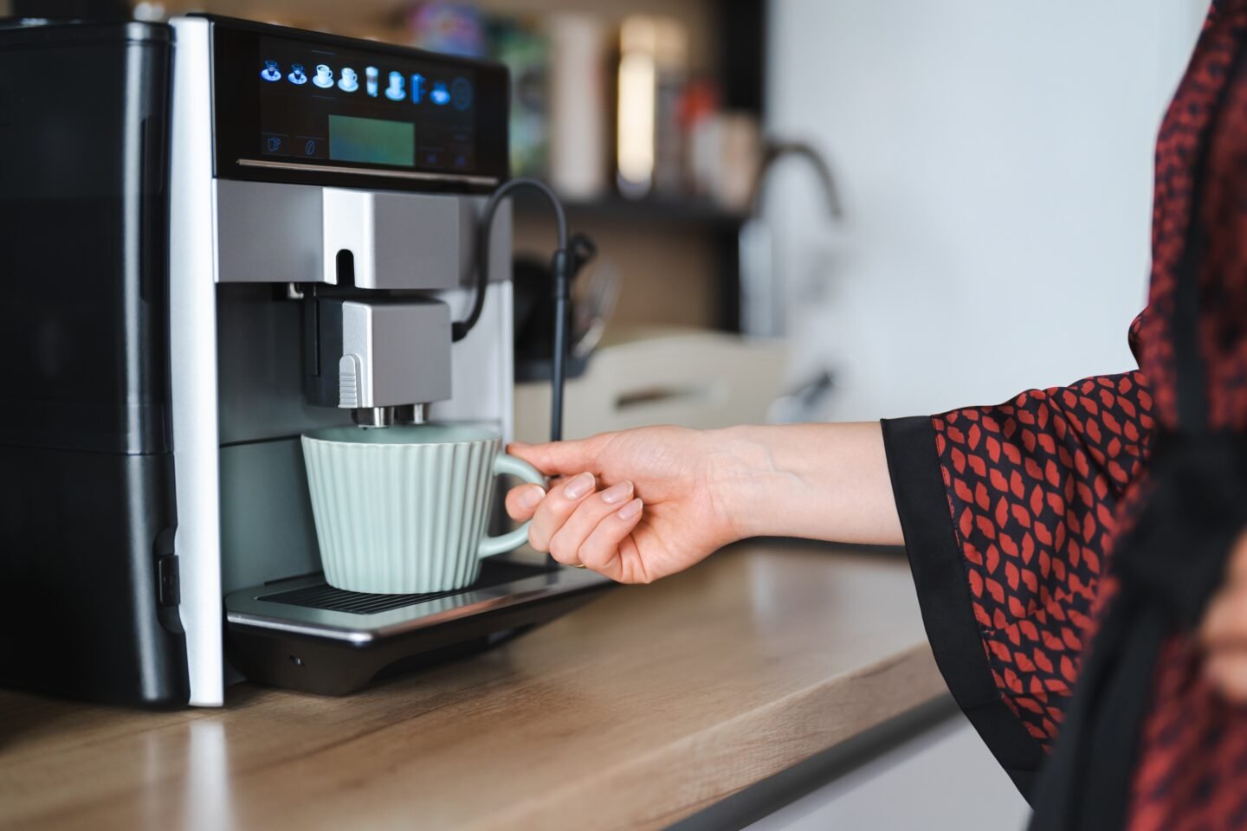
Operator: Let me know the length of the light green ribbed mug. No need to be exact.
Robot: 12 cm
Operator: The light green ribbed mug near x=408, y=505 to the drip tray near x=390, y=624, how far? No need to be exact.
Robot: 7 cm
Operator: Depth-wise, the black hose or the drip tray: which comes first?
Robot: the drip tray
